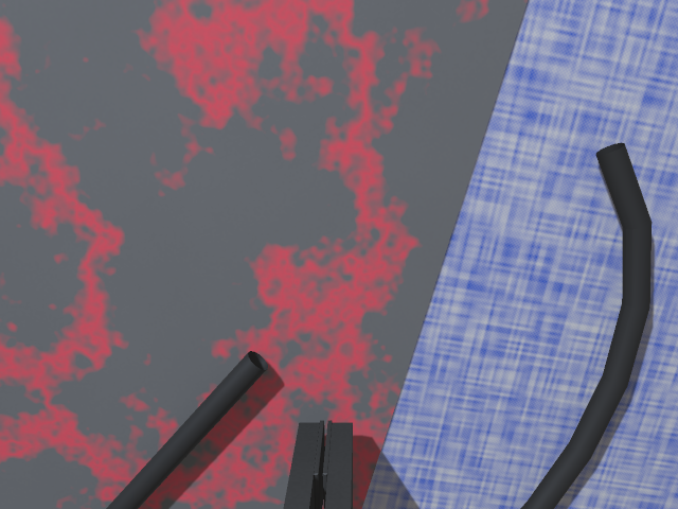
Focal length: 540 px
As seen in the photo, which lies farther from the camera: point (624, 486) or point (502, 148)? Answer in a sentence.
Point (624, 486) is deeper.
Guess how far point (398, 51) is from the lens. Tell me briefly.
117 millimeters.
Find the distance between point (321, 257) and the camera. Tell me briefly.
Approximately 128 millimeters.
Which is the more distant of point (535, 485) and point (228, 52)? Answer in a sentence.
Point (535, 485) is farther.
